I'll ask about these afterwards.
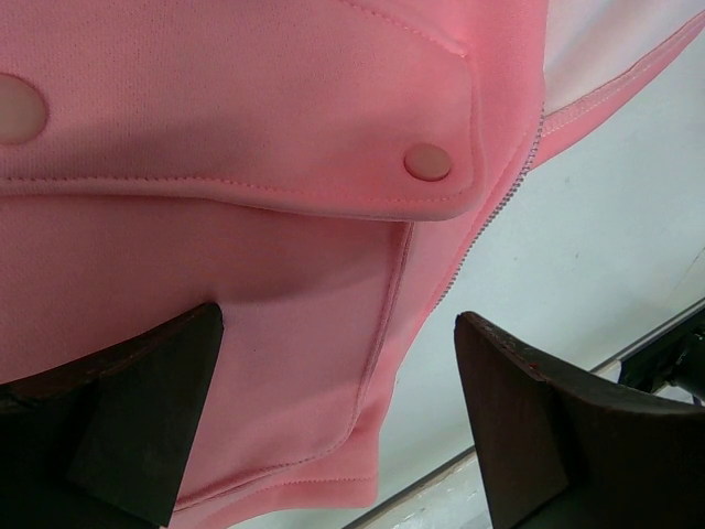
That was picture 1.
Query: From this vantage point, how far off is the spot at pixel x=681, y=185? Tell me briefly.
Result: 310 millimetres or so.
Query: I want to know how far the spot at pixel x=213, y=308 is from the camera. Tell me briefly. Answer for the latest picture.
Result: The depth is 145 millimetres.
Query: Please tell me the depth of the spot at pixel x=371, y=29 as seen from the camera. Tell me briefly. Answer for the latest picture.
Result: About 152 millimetres from the camera.
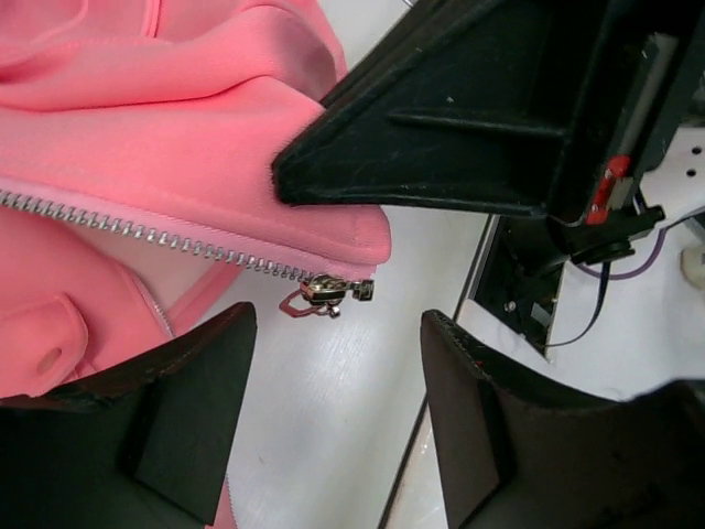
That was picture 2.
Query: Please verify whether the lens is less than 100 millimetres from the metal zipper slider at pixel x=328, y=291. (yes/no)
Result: no
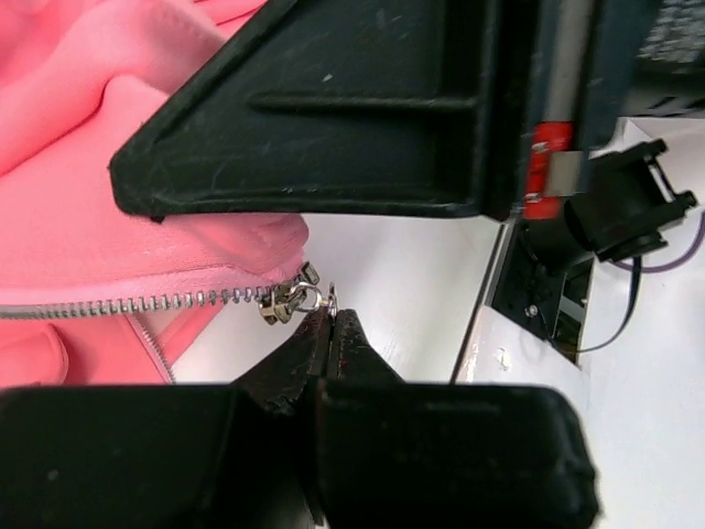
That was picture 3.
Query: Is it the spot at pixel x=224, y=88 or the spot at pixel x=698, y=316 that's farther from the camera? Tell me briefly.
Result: The spot at pixel x=698, y=316 is the farther one.
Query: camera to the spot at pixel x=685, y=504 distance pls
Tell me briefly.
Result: 427 millimetres, roughly.
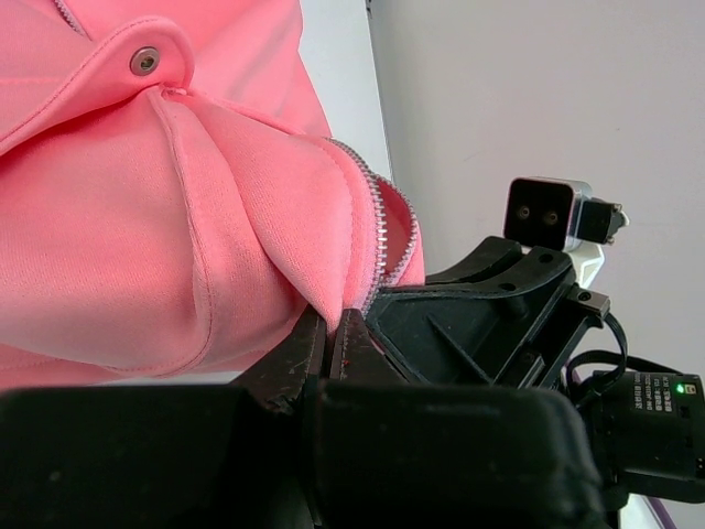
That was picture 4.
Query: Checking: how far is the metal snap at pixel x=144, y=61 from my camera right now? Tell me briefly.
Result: 182 millimetres, roughly.
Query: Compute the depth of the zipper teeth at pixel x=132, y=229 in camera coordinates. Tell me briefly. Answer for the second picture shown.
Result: It's roughly 106 millimetres from the lens.
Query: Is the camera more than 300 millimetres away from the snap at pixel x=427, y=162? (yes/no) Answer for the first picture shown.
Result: no
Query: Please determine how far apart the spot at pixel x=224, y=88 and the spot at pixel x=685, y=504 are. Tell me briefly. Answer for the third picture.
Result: Roughly 562 millimetres in a straight line.
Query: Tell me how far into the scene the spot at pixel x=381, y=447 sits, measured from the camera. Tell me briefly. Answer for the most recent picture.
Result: About 31 millimetres from the camera.
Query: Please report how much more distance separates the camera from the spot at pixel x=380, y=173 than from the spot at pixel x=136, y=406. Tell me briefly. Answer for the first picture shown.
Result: Roughly 46 millimetres farther from the camera.
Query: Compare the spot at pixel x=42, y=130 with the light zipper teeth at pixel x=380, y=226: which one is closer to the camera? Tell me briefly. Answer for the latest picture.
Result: The light zipper teeth at pixel x=380, y=226.
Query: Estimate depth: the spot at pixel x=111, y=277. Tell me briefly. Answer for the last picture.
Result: That's 146 millimetres.
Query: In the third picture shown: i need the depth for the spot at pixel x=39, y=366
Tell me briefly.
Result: Looks like 246 millimetres.
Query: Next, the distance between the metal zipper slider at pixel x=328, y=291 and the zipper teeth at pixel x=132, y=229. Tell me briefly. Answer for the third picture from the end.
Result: About 56 millimetres.
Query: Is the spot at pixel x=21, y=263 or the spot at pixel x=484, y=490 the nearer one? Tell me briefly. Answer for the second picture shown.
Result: It's the spot at pixel x=484, y=490.
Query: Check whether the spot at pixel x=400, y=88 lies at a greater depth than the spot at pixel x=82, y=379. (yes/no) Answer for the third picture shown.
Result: no
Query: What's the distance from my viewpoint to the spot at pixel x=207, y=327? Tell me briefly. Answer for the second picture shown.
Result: Maybe 121 millimetres.
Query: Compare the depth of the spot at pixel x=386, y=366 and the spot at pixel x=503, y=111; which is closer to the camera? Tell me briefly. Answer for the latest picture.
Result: Going with the spot at pixel x=386, y=366.
